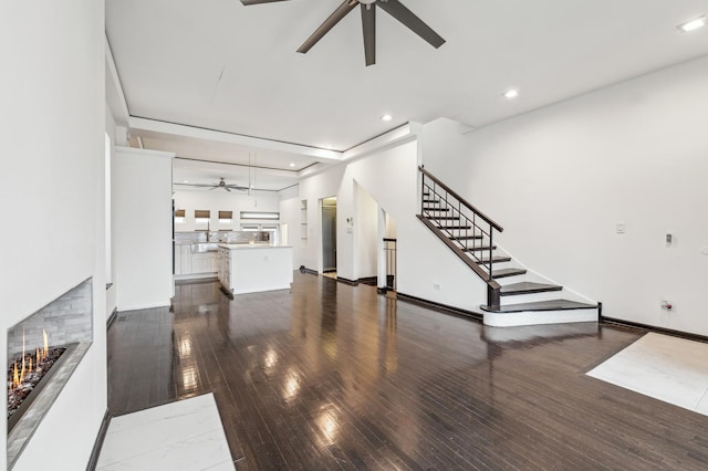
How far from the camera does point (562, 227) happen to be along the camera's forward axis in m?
4.64

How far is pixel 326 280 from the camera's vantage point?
7789 mm

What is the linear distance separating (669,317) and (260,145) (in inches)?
276

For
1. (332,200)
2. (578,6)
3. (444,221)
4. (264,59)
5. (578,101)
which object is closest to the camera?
(578,6)

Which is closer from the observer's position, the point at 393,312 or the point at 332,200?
the point at 393,312

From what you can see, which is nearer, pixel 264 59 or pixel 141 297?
pixel 264 59

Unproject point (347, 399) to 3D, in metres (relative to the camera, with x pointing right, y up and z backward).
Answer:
(-0.05, -1.25, -2.32)

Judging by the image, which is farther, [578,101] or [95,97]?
[578,101]

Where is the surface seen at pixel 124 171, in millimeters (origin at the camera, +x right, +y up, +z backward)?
(-3555, 985, -4730)

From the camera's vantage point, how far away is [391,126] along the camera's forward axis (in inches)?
229

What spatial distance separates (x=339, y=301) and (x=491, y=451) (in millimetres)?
3919

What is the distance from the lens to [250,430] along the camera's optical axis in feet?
6.47

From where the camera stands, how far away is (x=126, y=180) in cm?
475

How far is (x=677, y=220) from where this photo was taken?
3654mm

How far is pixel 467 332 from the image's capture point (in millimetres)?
3881

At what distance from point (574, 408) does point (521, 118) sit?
452 centimetres

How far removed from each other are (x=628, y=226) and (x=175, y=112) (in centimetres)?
687

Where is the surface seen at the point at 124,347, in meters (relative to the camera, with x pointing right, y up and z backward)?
(-2.53, -1.24, -3.37)

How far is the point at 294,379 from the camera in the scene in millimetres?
2641

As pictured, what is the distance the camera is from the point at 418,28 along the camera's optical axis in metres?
2.54

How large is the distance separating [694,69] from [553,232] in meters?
2.38

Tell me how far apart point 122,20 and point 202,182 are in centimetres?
875

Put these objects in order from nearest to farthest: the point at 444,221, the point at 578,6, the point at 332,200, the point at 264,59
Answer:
the point at 578,6, the point at 264,59, the point at 444,221, the point at 332,200
